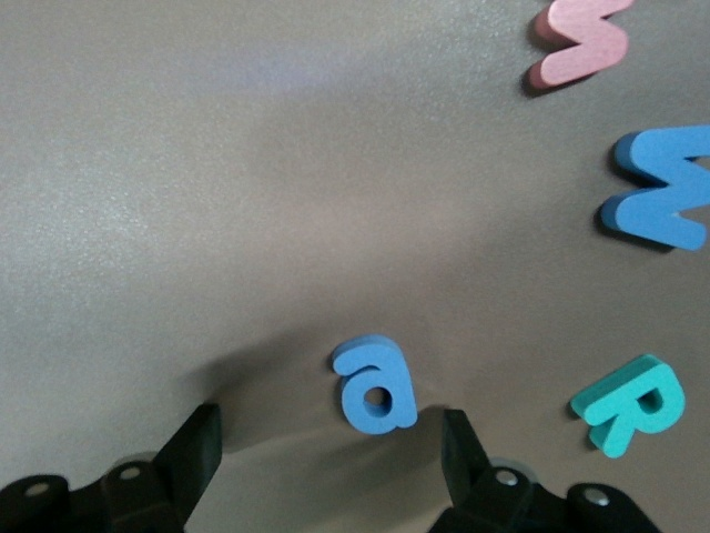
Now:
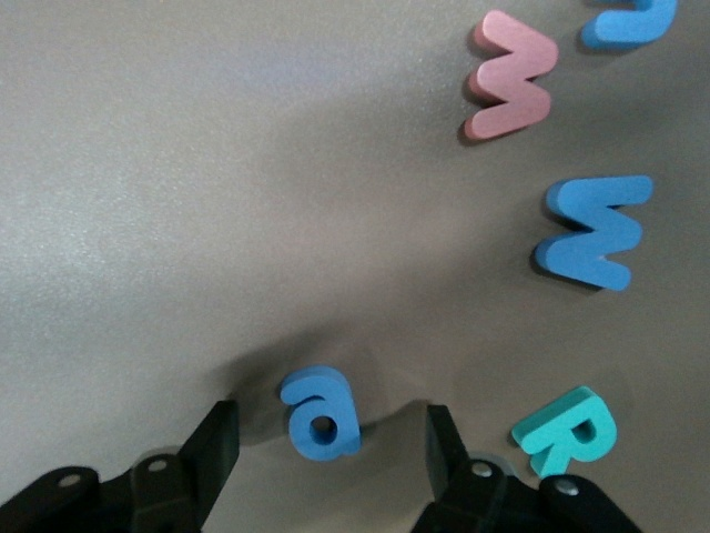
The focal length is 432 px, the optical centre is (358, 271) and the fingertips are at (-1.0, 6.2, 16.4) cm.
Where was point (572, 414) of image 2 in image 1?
[638, 384]
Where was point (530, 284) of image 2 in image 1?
[596, 246]
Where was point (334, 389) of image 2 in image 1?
[389, 358]
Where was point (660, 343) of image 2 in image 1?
out of view
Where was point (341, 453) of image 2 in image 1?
[396, 426]
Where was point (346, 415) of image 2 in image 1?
[402, 386]
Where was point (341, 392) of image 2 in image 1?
[396, 361]
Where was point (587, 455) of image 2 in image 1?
[653, 426]
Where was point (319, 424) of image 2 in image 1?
[373, 396]
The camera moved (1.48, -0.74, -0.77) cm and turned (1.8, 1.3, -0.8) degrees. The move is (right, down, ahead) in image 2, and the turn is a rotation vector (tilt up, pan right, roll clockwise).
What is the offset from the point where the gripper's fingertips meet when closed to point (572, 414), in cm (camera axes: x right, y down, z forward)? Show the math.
Same point in image 1: (638, 384)
Lens distortion: small
Without the rotation = (638, 384) rotated by (-1.8, -1.3, 0.8) degrees = (625, 401)
Disparity in x = 625 - 572 = 53 px
Pixels from centre = 625 - 358 = 267 px
Depth = (focal length * move right - pixels from centre * move ahead) / disparity = (432 * 1.48 - 267 * (-0.77)) / 53 = (639.36 - (-205.59)) / 53 = 844.95 / 53 = 15.9 cm
Right of the camera = (x - centre x) * depth / focal length = (572 - 358) * 15.9 / 432 = 7.9 cm
Down from the camera = (y - centre y) * depth / focal length = (414 - 271) * 15.9 / 432 = 5.3 cm
Offset = (right, down, depth) - fingertips = (7.9, 5.3, 15.9) - (-1.0, 6.2, 16.4) = (8.9, -0.9, -0.5) cm
Is that point where the fingertips would close? no
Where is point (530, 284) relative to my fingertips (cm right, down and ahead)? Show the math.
Same point in image 1: (596, 246)
Lens distortion: small
Without the rotation = (596, 246) rotated by (-1.8, -1.3, 0.8) degrees = (583, 263)
Disparity in x = 583 - 530 = 53 px
Pixels from centre = 583 - 358 = 225 px
Depth = (focal length * move right - pixels from centre * move ahead) / disparity = (432 * 1.48 - 225 * (-0.77)) / 53 = (639.36 - (-173.25)) / 53 = 812.61 / 53 = 15.3 cm
Right of the camera = (x - centre x) * depth / focal length = (530 - 358) * 15.3 / 432 = 6.1 cm
Down from the camera = (y - centre y) * depth / focal length = (284 - 271) * 15.3 / 432 = 0.5 cm
Offset = (right, down, depth) - fingertips = (6.1, 0.5, 15.3) - (-1.0, 6.2, 16.4) = (7.1, -5.7, -1.1) cm
Is that point where the fingertips would close? no
